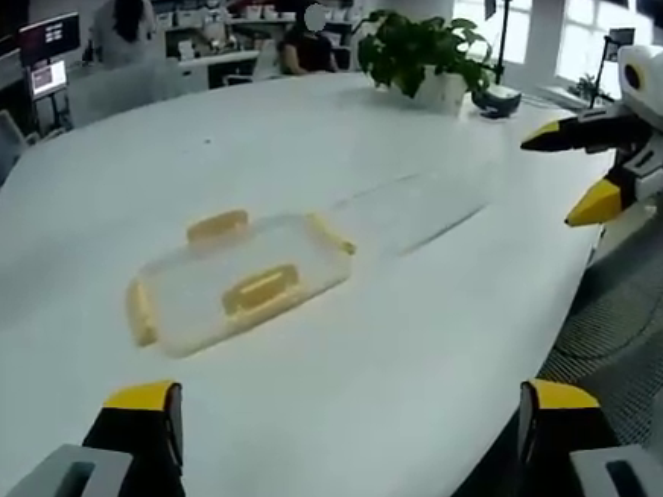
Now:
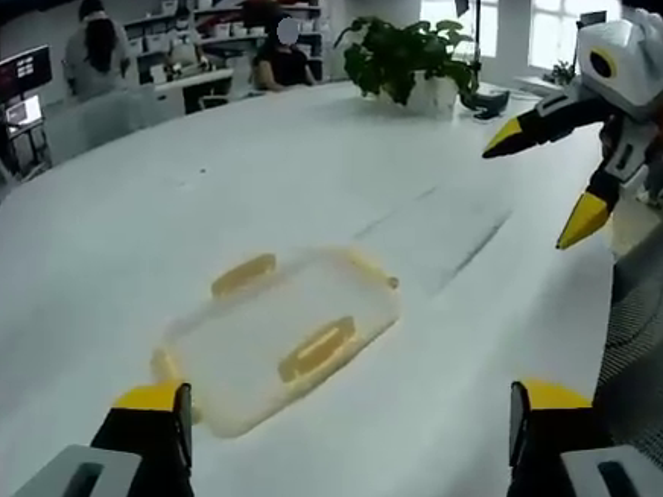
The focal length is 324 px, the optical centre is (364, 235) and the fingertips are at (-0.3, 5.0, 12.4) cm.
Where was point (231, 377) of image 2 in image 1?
[188, 309]
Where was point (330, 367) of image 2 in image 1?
[274, 308]
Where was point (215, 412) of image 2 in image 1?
[168, 336]
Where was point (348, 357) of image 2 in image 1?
[291, 304]
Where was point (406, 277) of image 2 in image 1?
[365, 246]
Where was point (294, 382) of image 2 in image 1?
[236, 315]
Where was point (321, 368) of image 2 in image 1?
[264, 308]
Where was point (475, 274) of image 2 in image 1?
[437, 252]
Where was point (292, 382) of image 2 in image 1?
[235, 315]
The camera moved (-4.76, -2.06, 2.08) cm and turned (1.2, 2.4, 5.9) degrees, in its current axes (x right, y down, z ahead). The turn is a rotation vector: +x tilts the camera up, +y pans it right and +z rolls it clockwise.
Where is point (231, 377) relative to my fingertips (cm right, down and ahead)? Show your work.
Same point in image 1: (188, 309)
Lens distortion: too large to triangulate
Depth by eye ≈ 19.3 cm
Right of the camera ≈ -9.2 cm
Down from the camera ≈ 9.8 cm
From the fingertips = (right, down, depth) - fingertips = (-9.2, 9.8, 19.3) - (-0.3, 5.0, 12.4) = (-8.9, 4.8, 6.9) cm
Would the fingertips close on that exact spot? no
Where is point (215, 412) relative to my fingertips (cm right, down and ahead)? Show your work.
Same point in image 1: (168, 336)
Lens distortion: too large to triangulate
Depth by eye ≈ 16.9 cm
Right of the camera ≈ -9.7 cm
Down from the camera ≈ 11.4 cm
From the fingertips = (right, down, depth) - fingertips = (-9.7, 11.4, 16.9) - (-0.3, 5.0, 12.4) = (-9.4, 6.4, 4.5) cm
Would the fingertips close on that exact spot? no
